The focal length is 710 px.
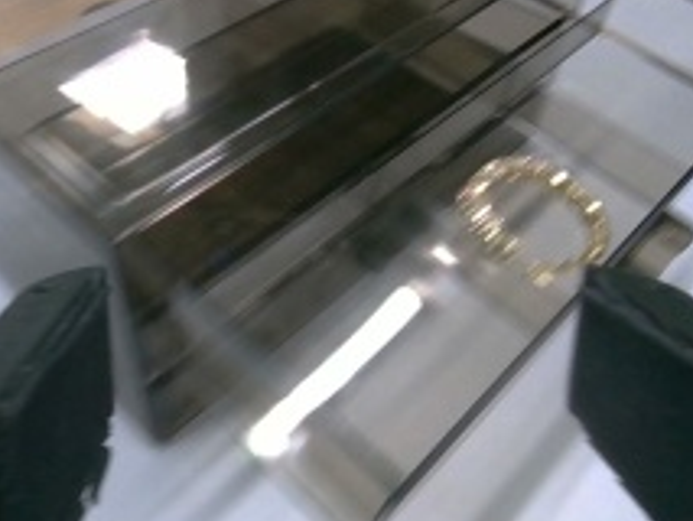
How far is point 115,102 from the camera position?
199mm

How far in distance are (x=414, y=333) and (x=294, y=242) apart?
0.086 metres

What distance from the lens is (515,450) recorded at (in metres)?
0.252

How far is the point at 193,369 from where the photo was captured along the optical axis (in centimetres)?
21.9

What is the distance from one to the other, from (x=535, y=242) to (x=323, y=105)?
0.151m

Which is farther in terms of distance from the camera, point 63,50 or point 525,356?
point 63,50

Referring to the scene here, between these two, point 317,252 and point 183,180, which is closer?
point 183,180

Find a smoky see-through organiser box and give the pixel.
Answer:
(261, 89)

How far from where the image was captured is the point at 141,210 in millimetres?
162

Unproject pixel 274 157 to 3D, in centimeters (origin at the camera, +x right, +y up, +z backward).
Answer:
(-2.1, 2.9, -19.9)

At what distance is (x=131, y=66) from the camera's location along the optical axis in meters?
0.216

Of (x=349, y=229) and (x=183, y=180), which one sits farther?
(x=349, y=229)

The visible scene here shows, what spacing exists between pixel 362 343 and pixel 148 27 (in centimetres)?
13.8

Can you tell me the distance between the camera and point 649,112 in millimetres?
385

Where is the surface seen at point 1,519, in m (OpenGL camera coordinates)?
(-0.033, -0.025, -0.064)

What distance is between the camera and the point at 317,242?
0.740 ft

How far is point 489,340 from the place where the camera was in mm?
280

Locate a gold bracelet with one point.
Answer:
(531, 216)

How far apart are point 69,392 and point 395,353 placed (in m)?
0.200
